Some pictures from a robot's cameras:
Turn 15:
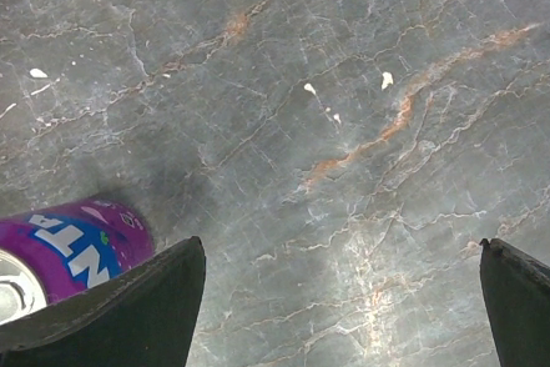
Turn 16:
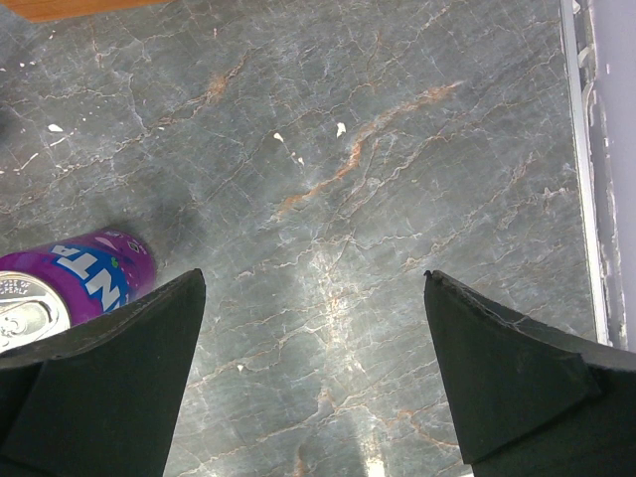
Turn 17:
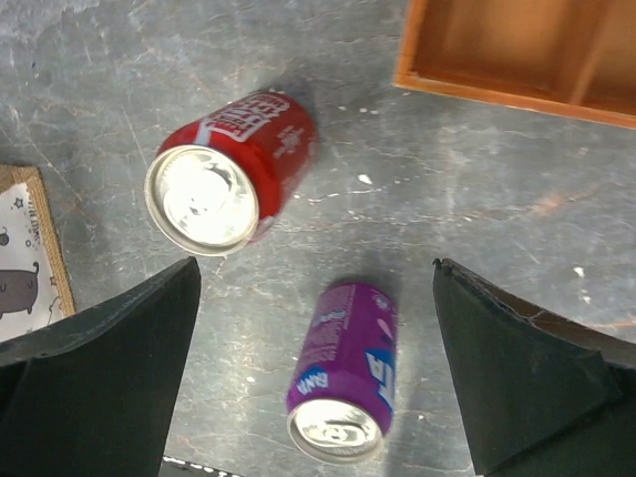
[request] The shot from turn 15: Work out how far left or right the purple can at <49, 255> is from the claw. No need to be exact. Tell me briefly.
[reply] 5 inches left, roughly.
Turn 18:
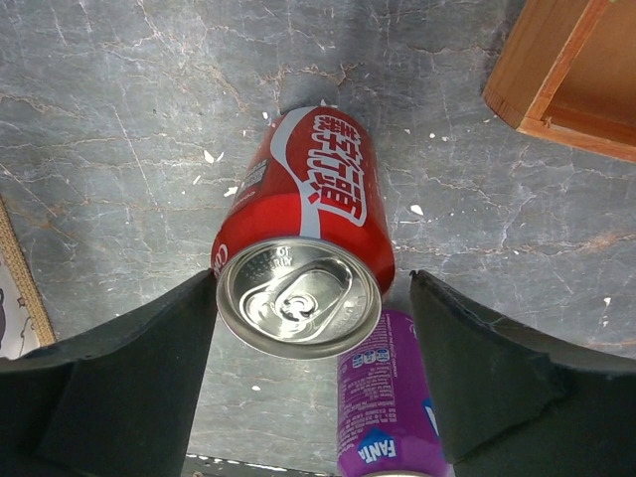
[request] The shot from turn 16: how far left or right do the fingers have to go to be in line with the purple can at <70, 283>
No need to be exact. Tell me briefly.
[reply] Around 5 inches left.
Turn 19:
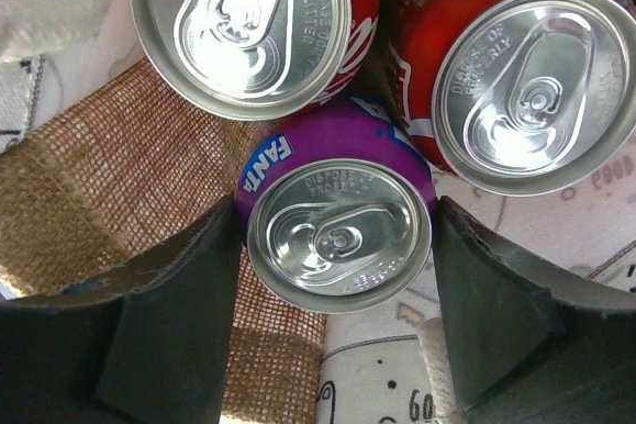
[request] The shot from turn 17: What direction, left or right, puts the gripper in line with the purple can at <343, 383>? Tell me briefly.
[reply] Easy: right.
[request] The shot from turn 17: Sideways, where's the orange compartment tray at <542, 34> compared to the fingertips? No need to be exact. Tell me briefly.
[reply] 5 inches right or so.
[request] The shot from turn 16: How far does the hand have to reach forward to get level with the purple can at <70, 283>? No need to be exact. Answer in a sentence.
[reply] That'd be 1 inch.
